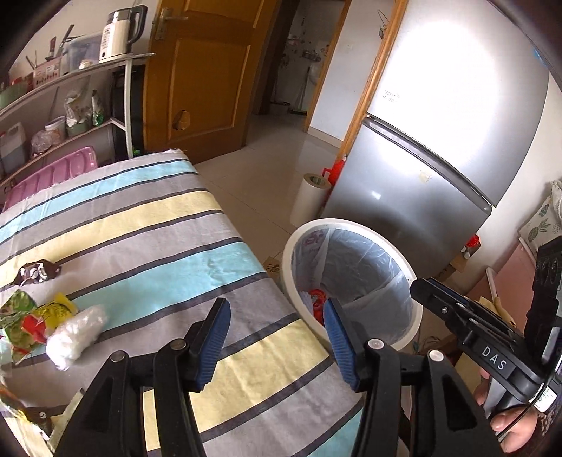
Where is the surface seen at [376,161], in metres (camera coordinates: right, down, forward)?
(0.289, -0.249, 0.554)

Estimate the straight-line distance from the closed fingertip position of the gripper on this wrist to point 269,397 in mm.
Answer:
79

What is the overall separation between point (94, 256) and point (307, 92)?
3814 millimetres

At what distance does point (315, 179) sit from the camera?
37.98 inches

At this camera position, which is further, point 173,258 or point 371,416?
point 173,258

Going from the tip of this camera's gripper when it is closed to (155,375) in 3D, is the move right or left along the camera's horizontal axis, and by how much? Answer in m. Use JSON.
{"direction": "left", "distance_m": 0.041}

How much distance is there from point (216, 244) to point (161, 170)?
7.18 inches

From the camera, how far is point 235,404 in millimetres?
124

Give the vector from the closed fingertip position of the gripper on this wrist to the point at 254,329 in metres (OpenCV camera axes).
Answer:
(-0.020, 0.035, 0.040)

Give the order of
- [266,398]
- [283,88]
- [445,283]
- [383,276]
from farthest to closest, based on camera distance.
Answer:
[283,88] > [445,283] > [383,276] > [266,398]

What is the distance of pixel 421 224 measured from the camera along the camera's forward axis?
1.813ft

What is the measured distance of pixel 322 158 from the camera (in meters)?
1.830

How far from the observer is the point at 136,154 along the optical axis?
0.848 metres

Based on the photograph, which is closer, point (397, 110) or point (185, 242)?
point (185, 242)

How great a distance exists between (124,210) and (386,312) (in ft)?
1.454

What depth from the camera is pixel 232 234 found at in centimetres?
23.8

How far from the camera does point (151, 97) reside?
28.27 inches

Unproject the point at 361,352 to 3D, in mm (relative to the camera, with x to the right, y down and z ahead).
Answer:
(32, 41, 72)

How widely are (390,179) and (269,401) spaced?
62.3 cm

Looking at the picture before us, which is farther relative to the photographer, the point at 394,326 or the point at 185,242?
the point at 394,326

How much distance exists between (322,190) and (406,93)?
54.4 centimetres

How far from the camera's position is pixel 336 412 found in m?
0.131

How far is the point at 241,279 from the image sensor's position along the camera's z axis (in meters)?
0.200

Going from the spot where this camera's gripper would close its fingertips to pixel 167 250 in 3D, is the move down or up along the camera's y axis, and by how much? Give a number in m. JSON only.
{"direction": "up", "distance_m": 0.030}

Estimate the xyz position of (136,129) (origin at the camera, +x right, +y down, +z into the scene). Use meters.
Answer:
(-0.728, -0.598, 0.809)

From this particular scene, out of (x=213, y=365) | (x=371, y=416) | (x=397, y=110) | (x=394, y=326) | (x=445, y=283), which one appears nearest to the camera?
(x=371, y=416)

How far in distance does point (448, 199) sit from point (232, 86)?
1.299m
